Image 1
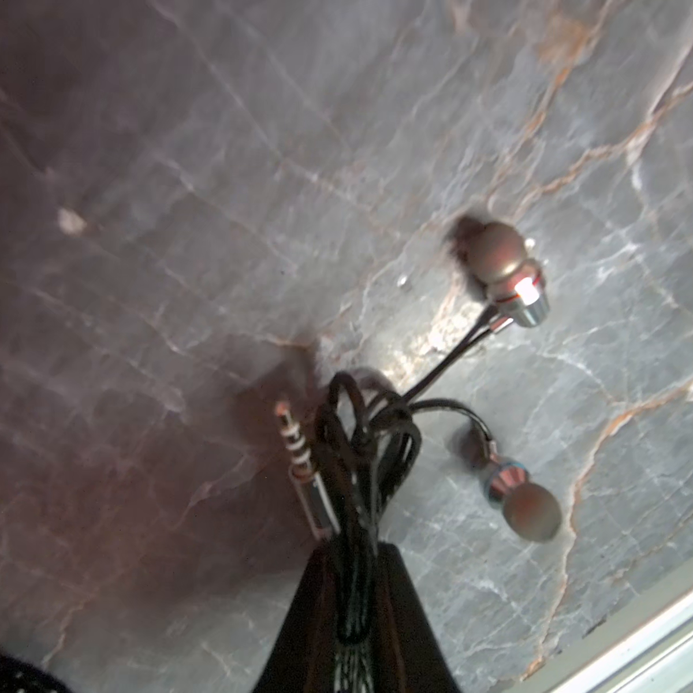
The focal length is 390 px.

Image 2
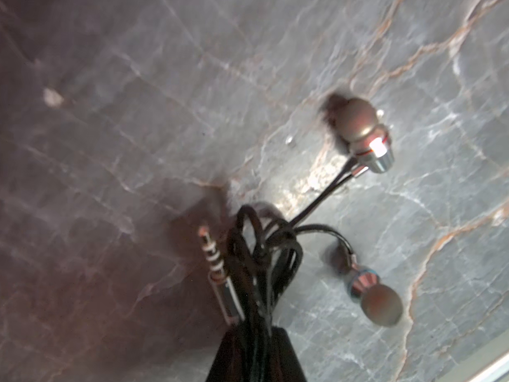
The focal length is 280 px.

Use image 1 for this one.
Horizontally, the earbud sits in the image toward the right.
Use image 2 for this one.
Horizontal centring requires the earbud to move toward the left.
